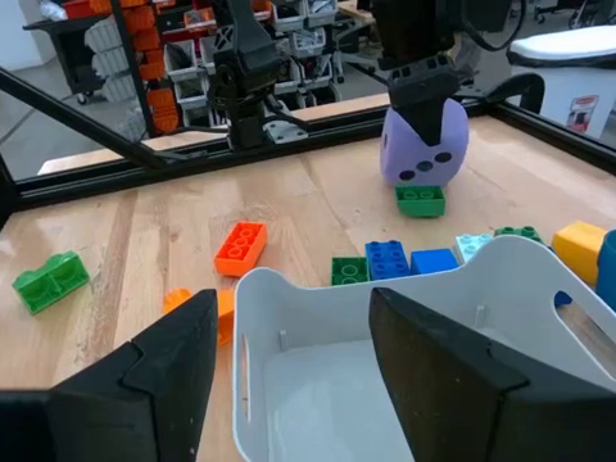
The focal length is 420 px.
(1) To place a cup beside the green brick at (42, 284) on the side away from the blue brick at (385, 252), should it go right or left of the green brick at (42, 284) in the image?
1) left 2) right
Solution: 1
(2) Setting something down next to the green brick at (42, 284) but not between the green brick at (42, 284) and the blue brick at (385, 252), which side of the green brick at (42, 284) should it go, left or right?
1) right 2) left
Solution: 2
